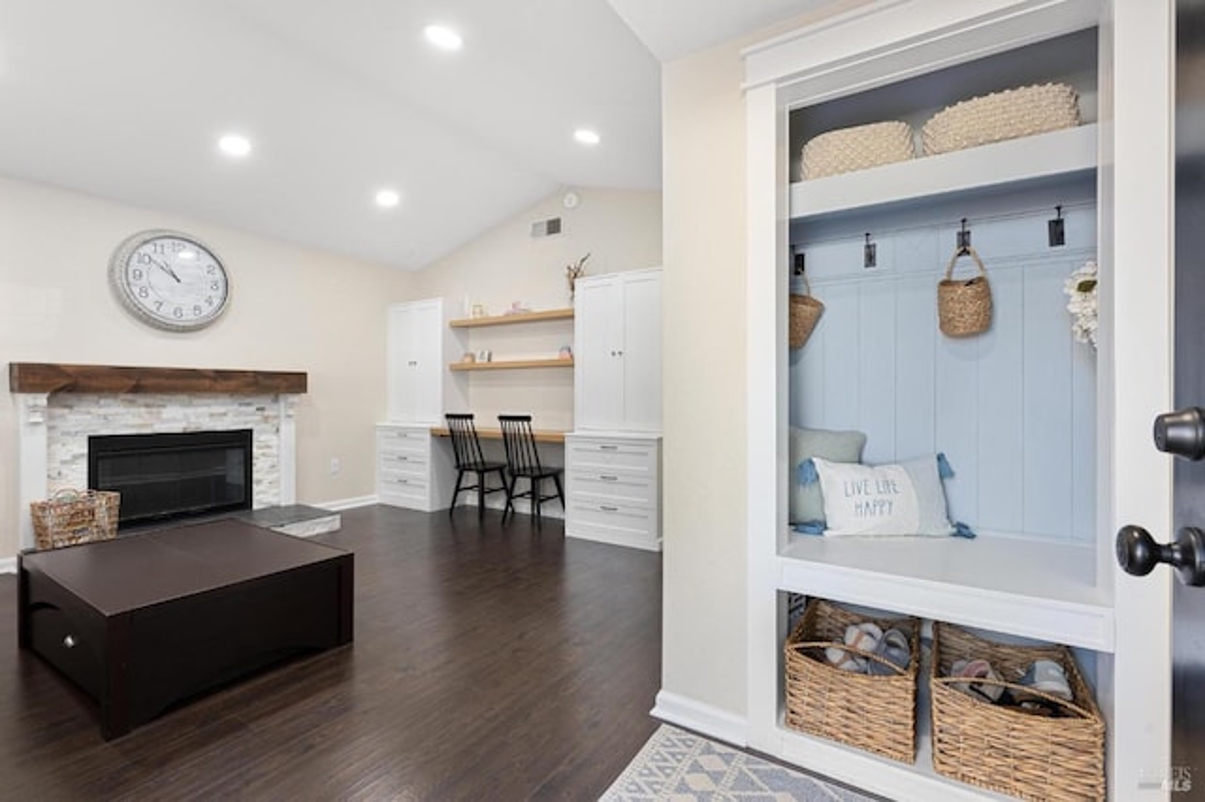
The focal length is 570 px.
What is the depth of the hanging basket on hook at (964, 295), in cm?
192.1
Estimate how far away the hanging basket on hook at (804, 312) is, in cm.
219.9
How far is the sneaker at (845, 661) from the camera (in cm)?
185.7
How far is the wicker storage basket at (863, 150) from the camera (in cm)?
185.1
